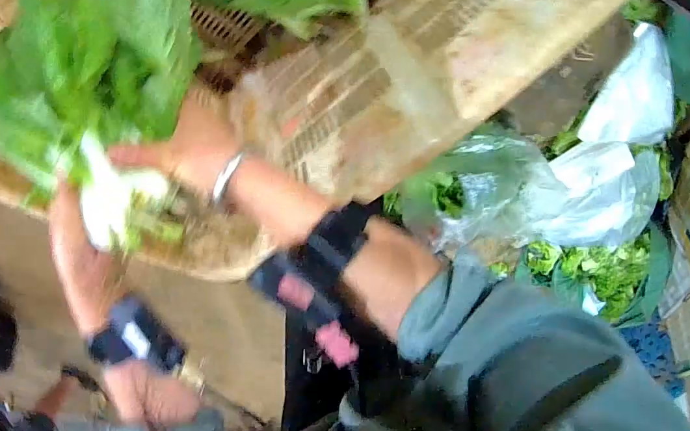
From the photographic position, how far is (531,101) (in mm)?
743

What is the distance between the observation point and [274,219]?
0.922 ft

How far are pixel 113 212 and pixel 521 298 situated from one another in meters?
0.293

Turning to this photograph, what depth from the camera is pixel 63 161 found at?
229 millimetres

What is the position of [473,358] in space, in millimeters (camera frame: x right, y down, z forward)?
(84, 89, 233)

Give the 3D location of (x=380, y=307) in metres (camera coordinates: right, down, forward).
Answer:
(0.028, 0.069, 0.295)

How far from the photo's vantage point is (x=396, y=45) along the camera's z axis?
1.503 feet

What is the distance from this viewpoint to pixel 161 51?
268 mm

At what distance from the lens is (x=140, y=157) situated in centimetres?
25.4

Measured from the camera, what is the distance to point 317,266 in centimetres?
28.5

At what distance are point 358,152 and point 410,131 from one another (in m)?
0.063

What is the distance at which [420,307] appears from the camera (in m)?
0.273

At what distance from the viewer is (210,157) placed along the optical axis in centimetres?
27.5

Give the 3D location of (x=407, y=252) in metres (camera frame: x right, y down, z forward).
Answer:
(0.045, 0.026, 0.285)
